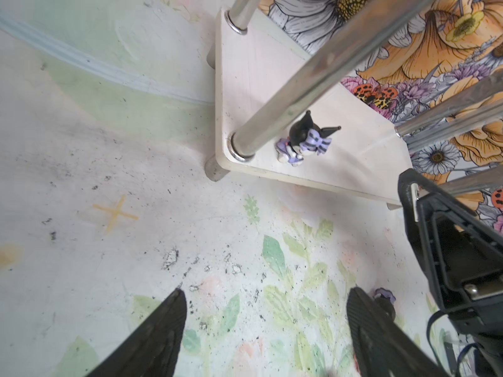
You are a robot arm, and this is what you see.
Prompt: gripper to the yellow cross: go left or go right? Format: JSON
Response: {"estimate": "left"}

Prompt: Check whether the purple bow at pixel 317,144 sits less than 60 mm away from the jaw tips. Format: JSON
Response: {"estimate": false}

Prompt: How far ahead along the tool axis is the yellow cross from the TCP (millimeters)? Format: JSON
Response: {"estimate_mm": 91}

